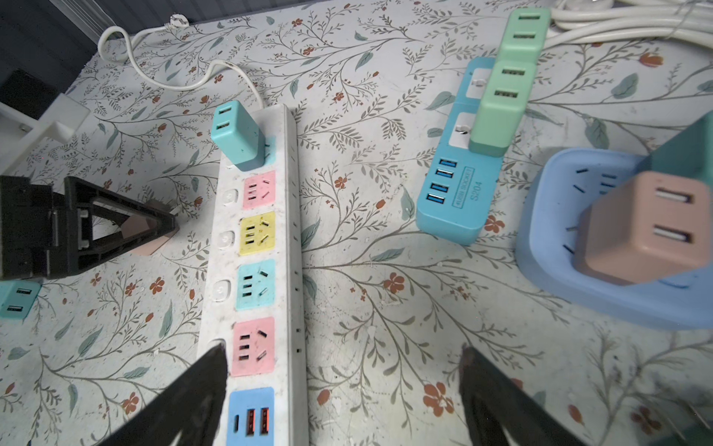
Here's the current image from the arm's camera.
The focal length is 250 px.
If your eyes travel down the frame, which of the white power strip @ (241, 290) or the teal end socket @ (236, 133) is the final one they meet?
The white power strip
Which of the blue power strip @ (459, 184) or the white power strip @ (241, 290) could be slid left, as the camera sees it, without getting any closer to the other?
The white power strip
If something were placed exactly halfway between the blue power strip @ (459, 184) and the teal end socket @ (236, 133), would it appear to the right of the blue power strip @ (459, 184)?
No
Which direction, right or left, do you sweep the white power strip @ (241, 290) to get it closer to the gripper, as the camera sees it?
Right
